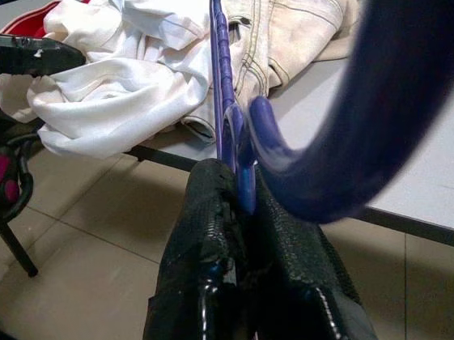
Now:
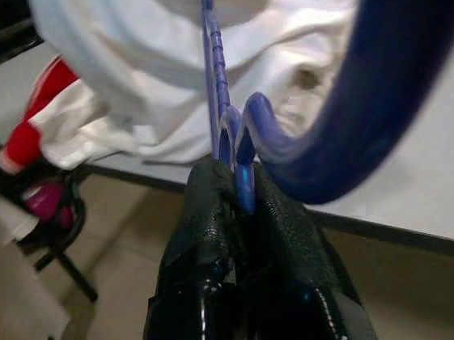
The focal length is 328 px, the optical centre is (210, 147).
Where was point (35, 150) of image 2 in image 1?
out of view
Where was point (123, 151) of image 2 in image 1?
hidden
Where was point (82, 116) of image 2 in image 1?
hidden
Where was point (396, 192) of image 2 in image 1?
hidden
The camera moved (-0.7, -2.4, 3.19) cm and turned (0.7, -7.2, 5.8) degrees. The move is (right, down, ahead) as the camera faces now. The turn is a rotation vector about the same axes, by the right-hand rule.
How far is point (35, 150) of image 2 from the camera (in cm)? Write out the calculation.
Same point in image 1: out of view, so can't triangulate
Estimated depth ≈ 34.9 cm
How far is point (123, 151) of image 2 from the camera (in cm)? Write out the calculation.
Same point in image 1: hidden, so can't triangulate
Estimated depth ≈ 31.2 cm
